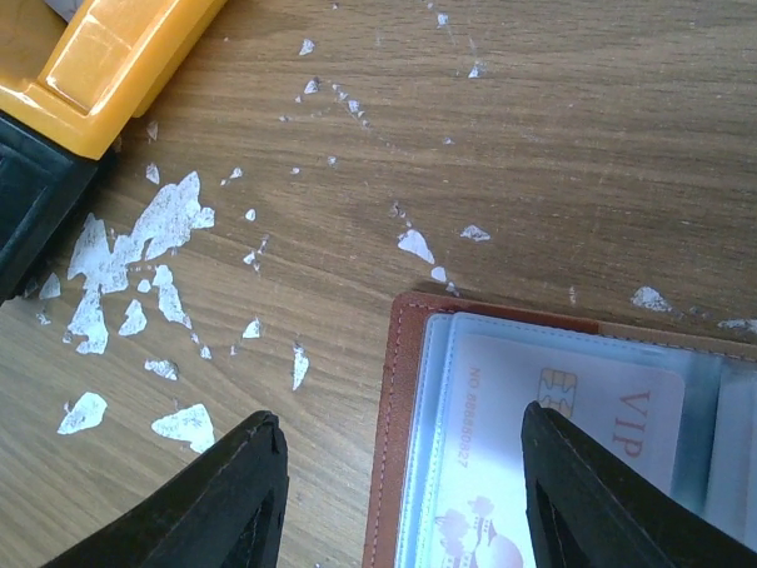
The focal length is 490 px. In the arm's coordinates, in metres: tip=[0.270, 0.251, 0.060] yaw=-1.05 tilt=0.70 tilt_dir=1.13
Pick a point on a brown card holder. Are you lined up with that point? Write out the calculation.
Brown card holder: at (397, 380)
Spot straight below the gripper: (468, 405)
Offset right in the picture ≈ -0.023 m
Offset up in the picture ≈ 0.005 m
Picture right, in the arm's axes = (cos(yaw), sin(yaw)) = (cos(-1.05), sin(-1.05)) = (0.498, -0.867)
Picture up, in the arm's axes = (-sin(yaw), cos(yaw)) = (0.867, 0.498)
Move = offset right × picture right + offset up × picture up = -0.023 × (0.498, -0.867) + 0.005 × (0.867, 0.498) = (-0.007, 0.022) m
Goal = tip + move = (0.270, 0.251) + (-0.007, 0.022) = (0.263, 0.273) m
Length of the move = √((-0.007)² + 0.022²) = 0.023 m
Lined up (within 0.02 m)? 0.023 ≥ 0.02, so no
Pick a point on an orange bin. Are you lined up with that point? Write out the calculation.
Orange bin: at (125, 43)
Spot straight below the gripper: (468, 405)
Offset right in the picture ≈ -0.103 m
Offset up in the picture ≈ 0.113 m
Picture right, in the arm's axes = (cos(yaw), sin(yaw)) = (cos(-1.05), sin(-1.05)) = (0.498, -0.867)
Picture up, in the arm's axes = (-sin(yaw), cos(yaw)) = (0.867, 0.498)
Move = offset right × picture right + offset up × picture up = -0.103 × (0.498, -0.867) + 0.113 × (0.867, 0.498) = (0.047, 0.146) m
Goal = tip + move = (0.270, 0.251) + (0.047, 0.146) = (0.317, 0.397) m
Length of the move = √(0.047² + 0.146²) = 0.153 m
Lined up (within 0.02 m)? 0.153 ≥ 0.02, so no
